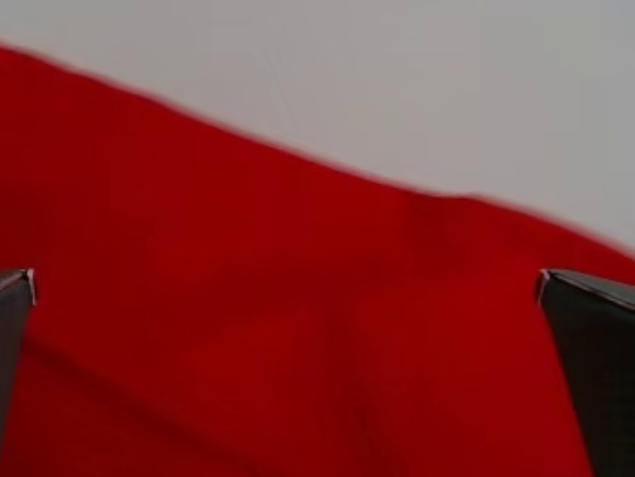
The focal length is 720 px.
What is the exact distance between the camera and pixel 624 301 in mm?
85

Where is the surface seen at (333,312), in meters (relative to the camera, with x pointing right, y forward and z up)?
(0.004, 0.174, -0.018)

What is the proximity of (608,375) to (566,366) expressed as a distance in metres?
0.012

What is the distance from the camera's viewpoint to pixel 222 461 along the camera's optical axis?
145 millimetres

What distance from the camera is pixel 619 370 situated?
85 millimetres

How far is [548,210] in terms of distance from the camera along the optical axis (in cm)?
19.8

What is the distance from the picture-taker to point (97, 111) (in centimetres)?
22.4

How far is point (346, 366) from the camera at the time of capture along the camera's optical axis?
0.161 meters

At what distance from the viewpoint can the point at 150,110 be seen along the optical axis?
8.87 inches

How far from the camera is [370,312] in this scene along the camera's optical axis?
17.4 cm

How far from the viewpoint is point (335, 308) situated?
0.175 metres

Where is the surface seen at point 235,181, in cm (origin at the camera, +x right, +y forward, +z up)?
(-2.4, 20.5, 1.7)

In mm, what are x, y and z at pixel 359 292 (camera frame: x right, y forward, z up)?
(10, 179, -13)
